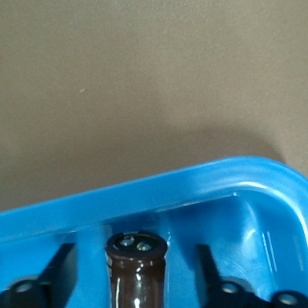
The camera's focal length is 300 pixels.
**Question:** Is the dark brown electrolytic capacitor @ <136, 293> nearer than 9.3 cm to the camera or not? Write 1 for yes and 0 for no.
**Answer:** 0

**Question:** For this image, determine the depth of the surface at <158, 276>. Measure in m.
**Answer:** 0.133 m

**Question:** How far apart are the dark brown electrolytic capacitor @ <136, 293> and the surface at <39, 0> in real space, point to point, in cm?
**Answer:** 14.4 cm

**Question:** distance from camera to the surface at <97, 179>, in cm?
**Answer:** 15.7 cm

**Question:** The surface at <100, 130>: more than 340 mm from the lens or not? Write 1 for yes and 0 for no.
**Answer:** 0

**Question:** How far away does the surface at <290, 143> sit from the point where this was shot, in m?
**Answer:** 0.144 m

